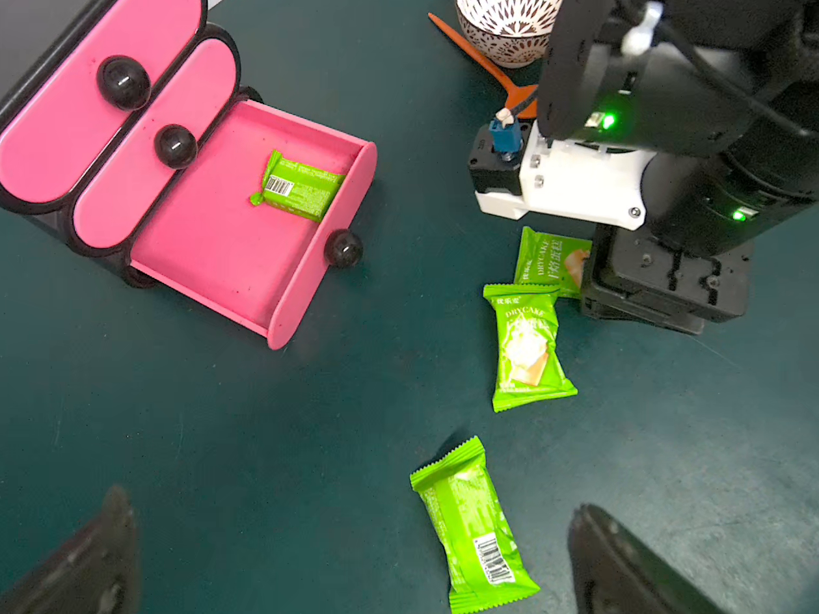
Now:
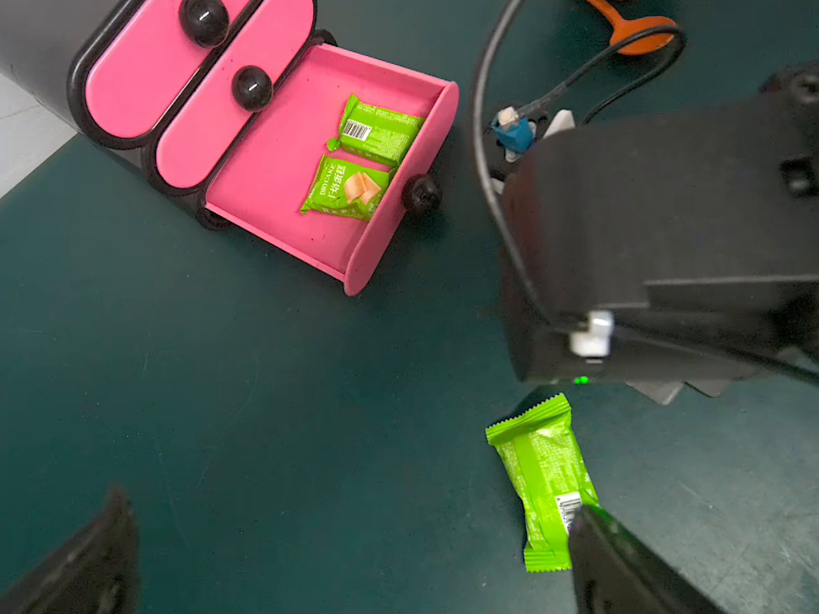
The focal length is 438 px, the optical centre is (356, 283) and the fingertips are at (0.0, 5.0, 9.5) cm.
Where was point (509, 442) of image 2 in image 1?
[431, 488]
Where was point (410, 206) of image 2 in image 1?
[332, 260]
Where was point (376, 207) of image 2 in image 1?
[300, 260]
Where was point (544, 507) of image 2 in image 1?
[464, 551]
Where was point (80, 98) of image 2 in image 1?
out of view
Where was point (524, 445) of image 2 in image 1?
[444, 490]
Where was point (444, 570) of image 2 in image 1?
out of view
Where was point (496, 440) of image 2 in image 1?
[419, 486]
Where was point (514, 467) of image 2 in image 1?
[436, 513]
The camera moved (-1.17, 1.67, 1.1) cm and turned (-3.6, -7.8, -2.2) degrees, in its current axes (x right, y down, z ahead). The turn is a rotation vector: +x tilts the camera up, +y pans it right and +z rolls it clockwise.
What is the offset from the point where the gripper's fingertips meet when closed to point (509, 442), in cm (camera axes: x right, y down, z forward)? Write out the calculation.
Match in image 1: (431, 488)
Lens distortion: small
Corrected for the turn = (431, 488) rotated by (3.6, 7.8, 2.2) degrees = (484, 465)
Shift in x = 484 - 509 = -25 px
Pixels from centre = 484 - 356 = 128 px
Depth = (focal length · move right - pixels from centre · move ahead) / shift = (438 · (-1.17) - 128 · 1.1) / (-25) = (-512.46 - 140.8) / (-25) = -653.26 / (-25) = 26.1 cm
Right of the camera ≈ 9.1 cm
Down from the camera ≈ 8.9 cm
Offset = (right, down, depth) - fingertips = (9.1, 8.9, 26.1) - (0.0, 5.0, 9.5) = (9.1, 3.9, 16.6) cm
Between the fingers? no
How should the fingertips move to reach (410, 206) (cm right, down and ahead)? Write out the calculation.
Match in image 1: (332, 260)
Lens distortion: small, but non-square pixels can throw off triangulation
Depth by eye ≈ 33.1 cm
Right of the camera ≈ 4.0 cm
Down from the camera ≈ -5.4 cm
Offset = (right, down, depth) - fingertips = (4.0, -5.4, 33.1) - (0.0, 5.0, 9.5) = (4.0, -10.4, 23.6) cm
Between the fingers? no
